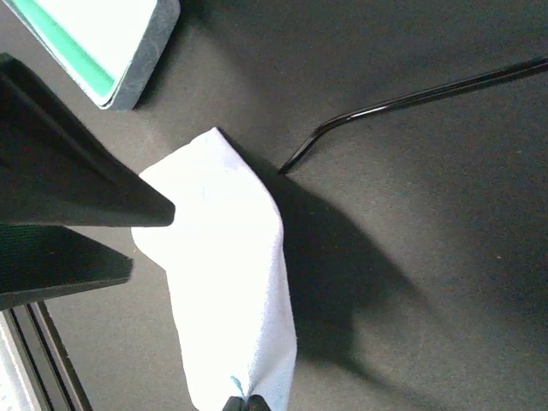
Q1. Estimate, in the real 3D scene, the distance from the spot at pixel column 69, row 82 to the spot at pixel column 125, row 145. Use mm.
A1. around 67 mm

Q2. Need depth of the spot at pixel column 125, row 145 from the camera. Use mm.
A2. around 205 mm

Q3. The spot at pixel column 55, row 264 vs the spot at pixel column 69, row 82: is the first one nearer the camera?
A3. yes

Q4. Roughly how far is the spot at pixel column 55, row 264 from the spot at pixel column 417, row 142 in the actual scene in mm?
A4. around 131 mm

Q5. Please report the distance between the lens and the spot at pixel column 391, row 218. Use mm.
A5. around 139 mm

Q6. Is the spot at pixel column 417, row 142 in excess of 70 mm from the lens?
A6. yes

